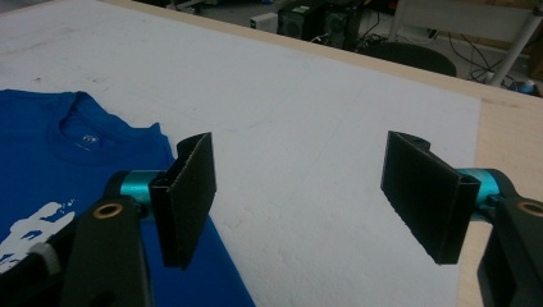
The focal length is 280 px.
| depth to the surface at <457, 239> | 7 cm |
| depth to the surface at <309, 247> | 19 cm |
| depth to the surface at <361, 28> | 205 cm |
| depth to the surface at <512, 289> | 6 cm |
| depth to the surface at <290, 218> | 21 cm |
